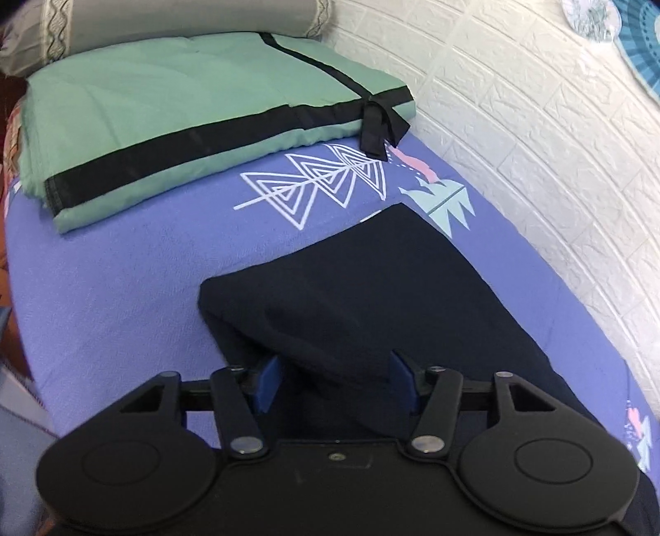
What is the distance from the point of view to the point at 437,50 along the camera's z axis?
41.2cm

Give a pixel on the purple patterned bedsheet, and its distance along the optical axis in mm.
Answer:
[123,268], 173 mm

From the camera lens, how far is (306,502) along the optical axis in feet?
0.15

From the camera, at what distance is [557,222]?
43.0 cm

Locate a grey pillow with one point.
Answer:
(164, 20)

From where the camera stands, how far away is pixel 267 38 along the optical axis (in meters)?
0.40

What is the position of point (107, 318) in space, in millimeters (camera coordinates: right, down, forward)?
(-144, 21, 152)

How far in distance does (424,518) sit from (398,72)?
0.64 meters

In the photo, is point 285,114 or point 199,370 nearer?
point 199,370

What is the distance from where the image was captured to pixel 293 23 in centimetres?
40.9

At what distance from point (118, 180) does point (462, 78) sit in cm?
53.2

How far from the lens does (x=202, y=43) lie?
310mm

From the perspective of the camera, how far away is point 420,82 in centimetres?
46.9

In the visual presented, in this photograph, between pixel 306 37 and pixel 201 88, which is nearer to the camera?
pixel 201 88

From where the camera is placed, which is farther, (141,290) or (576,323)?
(576,323)

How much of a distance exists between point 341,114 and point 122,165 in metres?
0.26

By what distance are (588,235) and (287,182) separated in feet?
1.63

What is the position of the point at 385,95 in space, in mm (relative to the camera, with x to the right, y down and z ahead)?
(70, -280, 390)

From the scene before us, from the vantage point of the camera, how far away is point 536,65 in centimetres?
32.1
